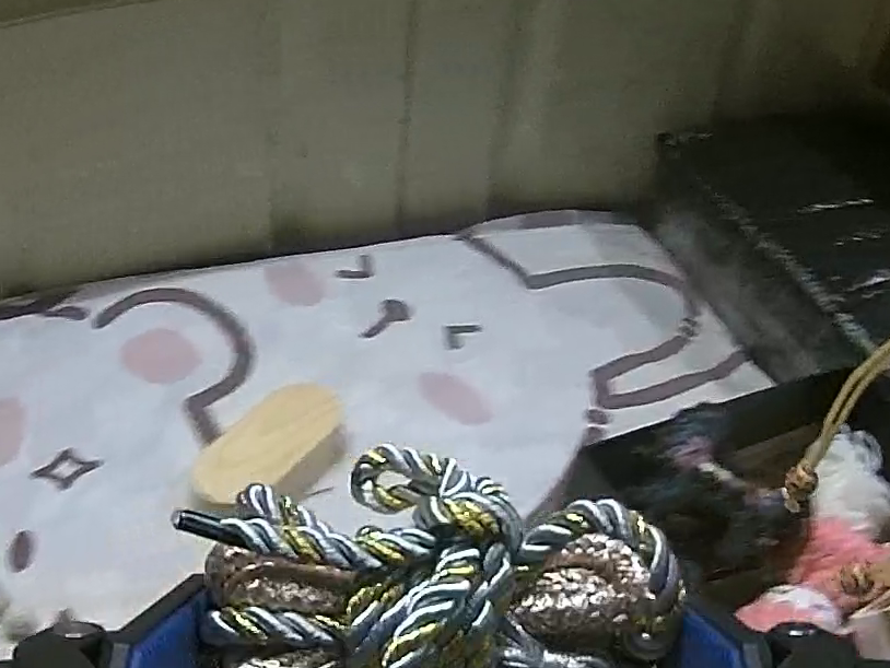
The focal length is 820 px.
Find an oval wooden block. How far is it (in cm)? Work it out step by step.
Location: (283, 442)
Opposite edges: (242, 417), (303, 489)
Size in the image = sqrt((303 - 242)**2 + (489 - 417)**2) = 94 px
Physical size ~ 4.8 cm
Distance = focal length * physical size / size in the image = 820 * 4.8 / 94 = 41.9 cm
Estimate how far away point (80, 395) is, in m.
0.429
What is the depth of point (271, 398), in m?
0.415
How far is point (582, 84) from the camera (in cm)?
52.8
